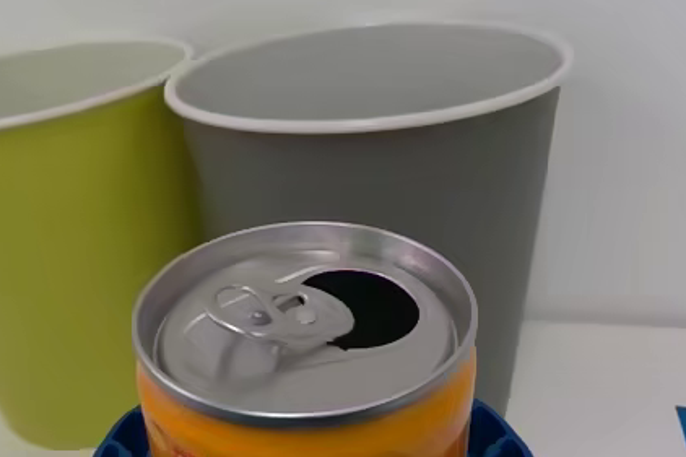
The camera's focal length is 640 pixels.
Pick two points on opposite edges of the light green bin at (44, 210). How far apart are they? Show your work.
Actual size ≈ 28.1 cm
Edge pixels: (60, 47), (60, 446)
Apparent size = 446 - 47 = 399 px
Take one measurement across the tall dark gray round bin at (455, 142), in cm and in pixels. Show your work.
Actual size ≈ 17.5 cm
Edge pixels: (195, 161), (537, 225)
Apparent size = √((537 - 195)² + (225 - 161)²) = 348 px
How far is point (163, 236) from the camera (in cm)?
38.3
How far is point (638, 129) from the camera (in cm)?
41.7
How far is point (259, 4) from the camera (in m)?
0.439
